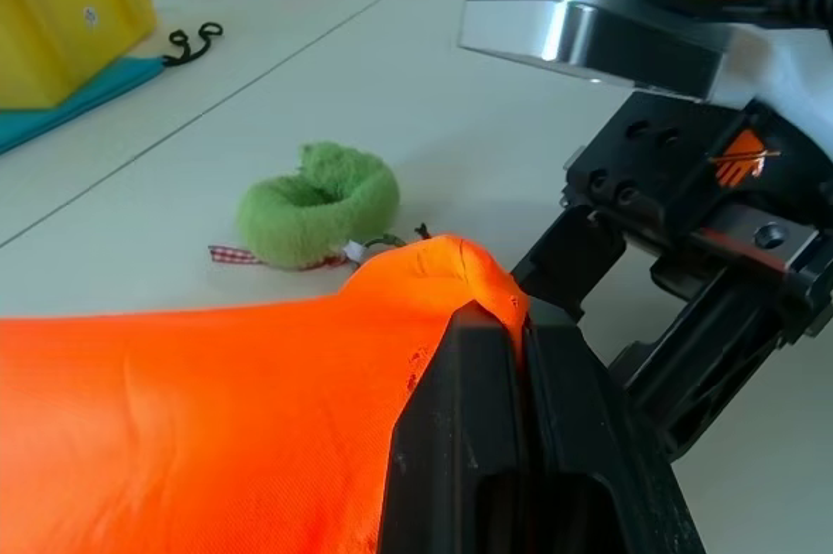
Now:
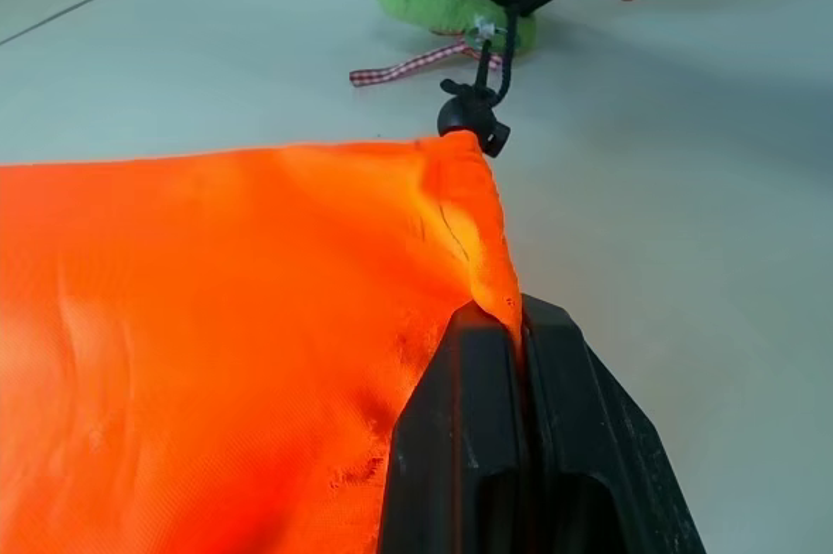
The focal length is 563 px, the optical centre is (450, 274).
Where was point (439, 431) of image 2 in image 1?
on the gripper
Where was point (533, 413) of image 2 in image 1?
on the gripper
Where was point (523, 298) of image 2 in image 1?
on the gripper
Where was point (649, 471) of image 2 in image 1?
on the gripper
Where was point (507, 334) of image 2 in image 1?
on the gripper
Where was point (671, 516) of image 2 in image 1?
on the gripper
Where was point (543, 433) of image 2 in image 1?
on the gripper
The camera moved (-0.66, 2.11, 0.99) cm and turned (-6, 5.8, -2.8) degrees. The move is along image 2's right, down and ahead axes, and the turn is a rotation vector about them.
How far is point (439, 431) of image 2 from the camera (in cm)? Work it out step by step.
Match in image 1: it moves with the camera, so can't triangulate
Estimated depth ≈ 6.5 cm
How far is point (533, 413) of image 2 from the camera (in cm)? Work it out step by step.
Match in image 1: it moves with the camera, so can't triangulate
Estimated depth ≈ 6.7 cm
